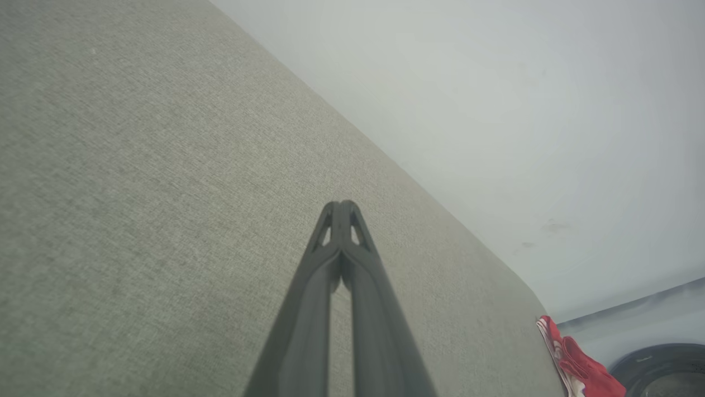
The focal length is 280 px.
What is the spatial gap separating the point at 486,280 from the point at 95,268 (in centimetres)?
46.6

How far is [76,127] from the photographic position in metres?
0.155

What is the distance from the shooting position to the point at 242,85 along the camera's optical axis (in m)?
0.286

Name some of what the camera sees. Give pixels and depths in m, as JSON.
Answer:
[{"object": "shirt", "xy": [580, 369], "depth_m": 0.441}]

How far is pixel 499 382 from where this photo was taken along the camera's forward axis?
30.8cm

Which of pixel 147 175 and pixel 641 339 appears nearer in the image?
pixel 147 175

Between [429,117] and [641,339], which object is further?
[641,339]

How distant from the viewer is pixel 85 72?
17.5cm

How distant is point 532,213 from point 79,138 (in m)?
0.911

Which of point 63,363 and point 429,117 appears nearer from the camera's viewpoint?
point 63,363

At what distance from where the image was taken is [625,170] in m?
0.650

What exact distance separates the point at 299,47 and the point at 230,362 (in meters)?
0.586

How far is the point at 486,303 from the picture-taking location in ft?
1.266

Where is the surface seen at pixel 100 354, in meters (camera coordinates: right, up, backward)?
(-0.117, -0.073, -0.120)

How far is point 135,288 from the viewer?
140 mm

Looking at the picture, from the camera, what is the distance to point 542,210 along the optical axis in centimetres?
75.0

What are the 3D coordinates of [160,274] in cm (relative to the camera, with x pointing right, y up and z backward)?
(-10.7, -4.3, -15.0)

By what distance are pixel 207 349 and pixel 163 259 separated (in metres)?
0.057
